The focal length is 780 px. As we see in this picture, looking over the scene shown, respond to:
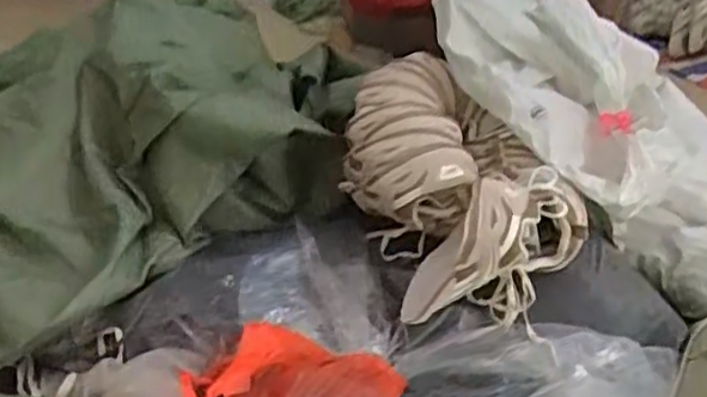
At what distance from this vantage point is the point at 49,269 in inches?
45.04

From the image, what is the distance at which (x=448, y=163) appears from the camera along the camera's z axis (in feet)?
3.424

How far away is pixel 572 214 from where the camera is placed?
1.064 meters

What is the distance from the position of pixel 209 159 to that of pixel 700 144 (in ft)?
2.723

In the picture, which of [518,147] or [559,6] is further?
[559,6]

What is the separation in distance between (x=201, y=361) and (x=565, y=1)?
2.750 ft

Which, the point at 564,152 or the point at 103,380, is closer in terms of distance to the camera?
the point at 103,380

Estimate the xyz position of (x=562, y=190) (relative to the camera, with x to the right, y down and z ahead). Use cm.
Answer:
(27.7, -1.0, 104.1)

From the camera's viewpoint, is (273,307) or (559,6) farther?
(559,6)

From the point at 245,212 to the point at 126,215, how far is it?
189 millimetres

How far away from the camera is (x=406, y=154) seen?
1.095m

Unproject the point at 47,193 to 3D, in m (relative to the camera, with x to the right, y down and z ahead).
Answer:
(-0.447, -0.008, 1.139)

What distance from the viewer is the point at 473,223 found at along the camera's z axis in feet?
3.225

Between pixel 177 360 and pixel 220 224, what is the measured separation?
35.5 cm

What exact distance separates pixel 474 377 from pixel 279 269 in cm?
31.2

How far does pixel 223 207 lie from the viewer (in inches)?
49.58

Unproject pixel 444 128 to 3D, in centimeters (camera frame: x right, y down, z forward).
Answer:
(12.9, -9.9, 111.0)

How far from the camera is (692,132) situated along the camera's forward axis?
4.474ft

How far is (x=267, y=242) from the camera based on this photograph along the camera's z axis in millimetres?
1220

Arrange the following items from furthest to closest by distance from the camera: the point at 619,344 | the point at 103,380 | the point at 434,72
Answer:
the point at 434,72, the point at 619,344, the point at 103,380

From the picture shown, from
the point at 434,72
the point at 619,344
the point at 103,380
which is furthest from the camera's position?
the point at 434,72

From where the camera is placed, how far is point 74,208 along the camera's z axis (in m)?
1.139

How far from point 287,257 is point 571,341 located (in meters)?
0.411
